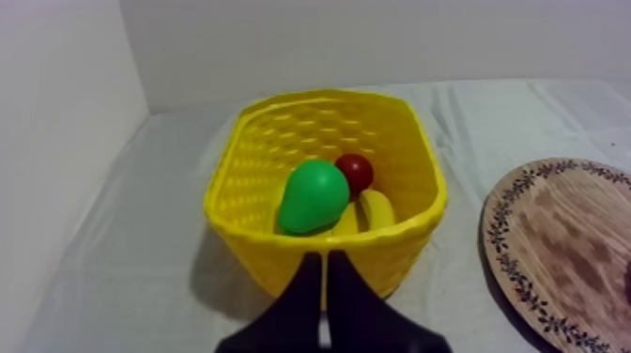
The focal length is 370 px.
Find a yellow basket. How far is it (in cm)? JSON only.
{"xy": [323, 124], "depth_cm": 43.4}
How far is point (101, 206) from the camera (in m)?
0.48
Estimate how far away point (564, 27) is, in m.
0.56
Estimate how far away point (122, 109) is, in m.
0.60
